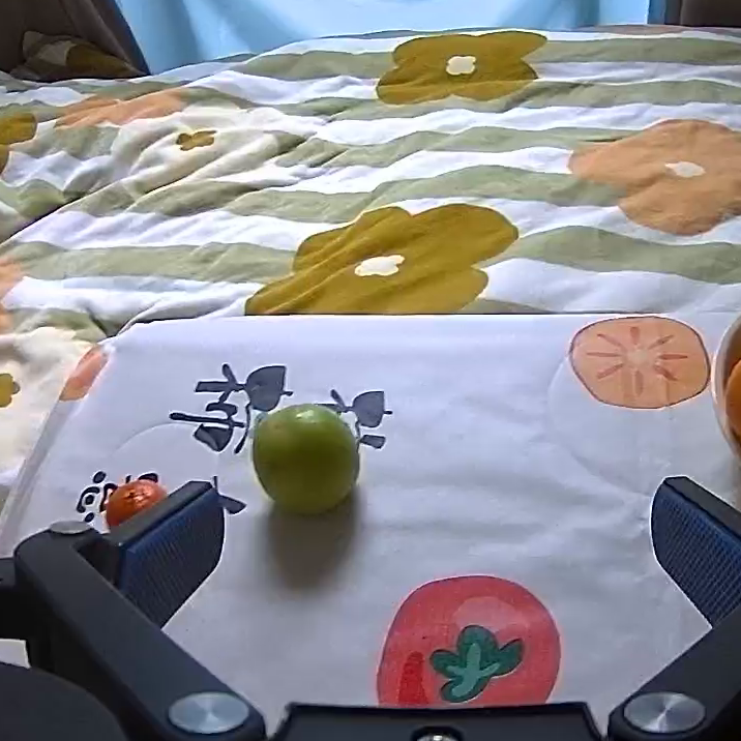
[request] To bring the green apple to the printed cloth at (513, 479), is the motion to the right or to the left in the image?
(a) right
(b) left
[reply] a
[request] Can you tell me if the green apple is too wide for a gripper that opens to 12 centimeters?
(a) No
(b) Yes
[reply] a
